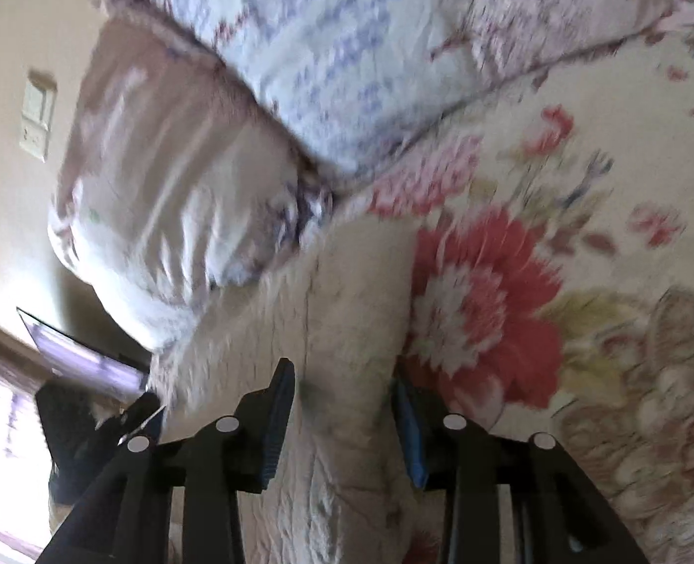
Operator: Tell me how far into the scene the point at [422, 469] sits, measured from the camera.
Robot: ~67 mm.
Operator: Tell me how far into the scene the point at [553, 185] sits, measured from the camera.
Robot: ~131 mm.
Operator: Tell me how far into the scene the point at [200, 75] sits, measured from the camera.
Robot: ~216 mm.
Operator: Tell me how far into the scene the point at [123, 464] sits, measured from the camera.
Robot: ~54 mm.
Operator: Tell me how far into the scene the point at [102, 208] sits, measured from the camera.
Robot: ~262 mm.
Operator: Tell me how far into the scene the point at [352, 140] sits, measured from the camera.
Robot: ~230 mm.
